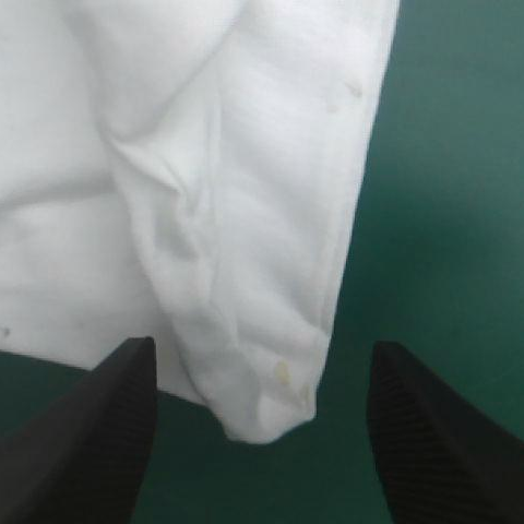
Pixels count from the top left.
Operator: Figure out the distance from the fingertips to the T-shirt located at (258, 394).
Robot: 1.8 centimetres
